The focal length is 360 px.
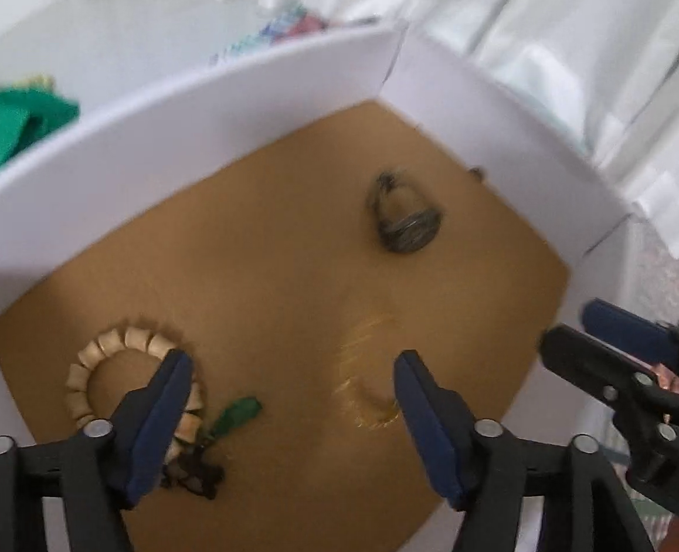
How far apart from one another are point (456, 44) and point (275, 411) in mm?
566

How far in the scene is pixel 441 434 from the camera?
80 mm

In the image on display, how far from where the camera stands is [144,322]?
20.4 centimetres

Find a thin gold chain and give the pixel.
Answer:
(364, 378)

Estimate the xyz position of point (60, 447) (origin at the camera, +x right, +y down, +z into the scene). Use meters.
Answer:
(-0.064, 0.042, 0.060)

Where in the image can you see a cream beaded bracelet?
[105,349]

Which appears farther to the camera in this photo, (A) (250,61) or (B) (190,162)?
(B) (190,162)

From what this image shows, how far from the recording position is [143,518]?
0.491 feet

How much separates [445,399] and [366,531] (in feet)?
0.493

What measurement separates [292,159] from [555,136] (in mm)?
241

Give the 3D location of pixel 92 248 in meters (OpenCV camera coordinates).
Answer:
(-0.174, -0.019, 0.213)

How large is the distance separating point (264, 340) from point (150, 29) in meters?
0.496

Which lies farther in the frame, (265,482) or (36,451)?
(265,482)

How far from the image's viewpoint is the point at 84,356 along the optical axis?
172 millimetres

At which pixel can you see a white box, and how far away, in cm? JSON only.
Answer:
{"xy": [188, 103], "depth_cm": 19.4}

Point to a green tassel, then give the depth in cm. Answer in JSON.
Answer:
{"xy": [236, 416], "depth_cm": 18.9}

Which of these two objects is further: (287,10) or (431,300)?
(287,10)

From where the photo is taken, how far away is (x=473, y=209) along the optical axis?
0.324 metres

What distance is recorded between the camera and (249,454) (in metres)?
0.186

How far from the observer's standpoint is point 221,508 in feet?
0.547

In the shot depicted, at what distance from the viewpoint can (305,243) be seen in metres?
0.260
